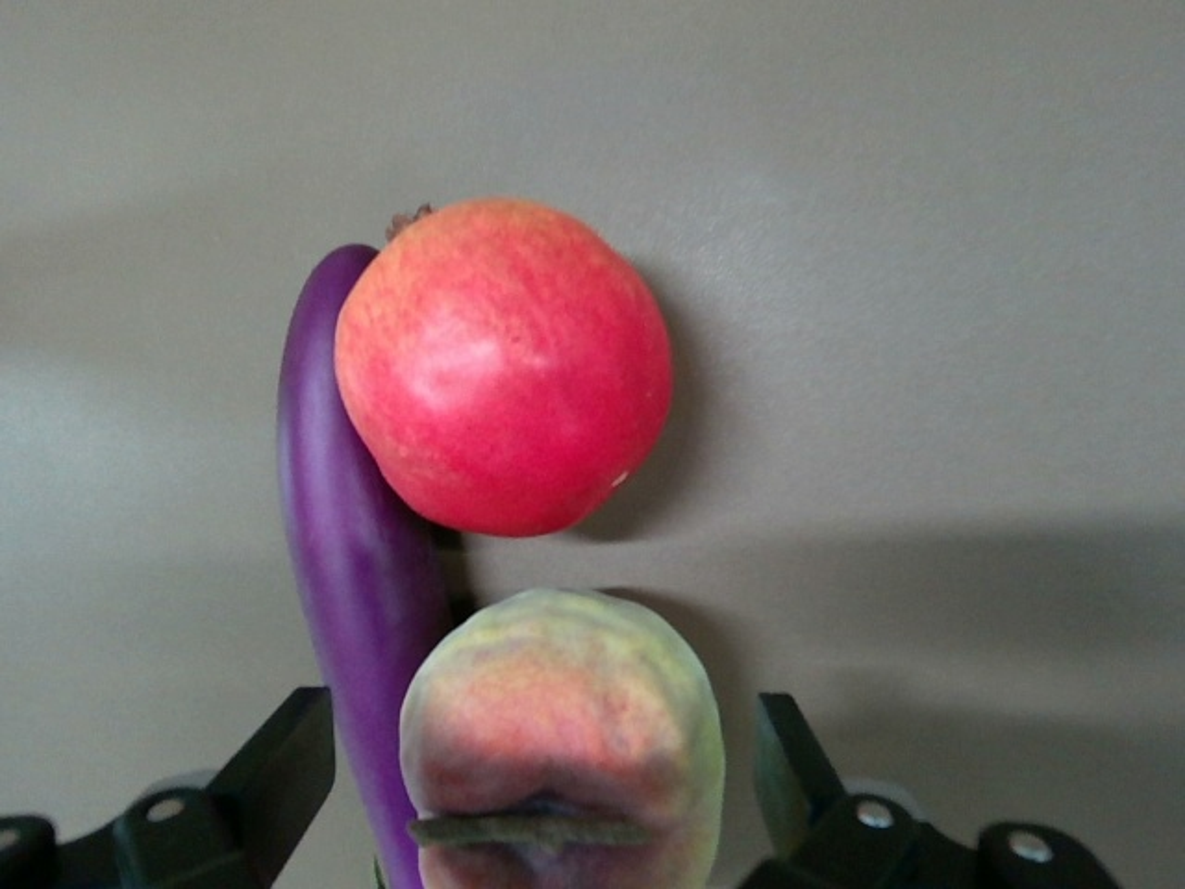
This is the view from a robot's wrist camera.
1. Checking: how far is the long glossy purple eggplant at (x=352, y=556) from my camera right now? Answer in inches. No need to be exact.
About 7 inches
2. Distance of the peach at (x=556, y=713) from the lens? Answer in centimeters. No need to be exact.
About 15 centimeters
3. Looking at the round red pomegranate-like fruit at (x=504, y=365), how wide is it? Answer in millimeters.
About 74 millimeters
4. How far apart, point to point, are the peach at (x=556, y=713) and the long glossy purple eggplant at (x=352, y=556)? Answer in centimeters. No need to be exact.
About 7 centimeters
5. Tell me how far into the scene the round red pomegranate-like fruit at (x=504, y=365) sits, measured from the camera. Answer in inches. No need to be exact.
About 6 inches
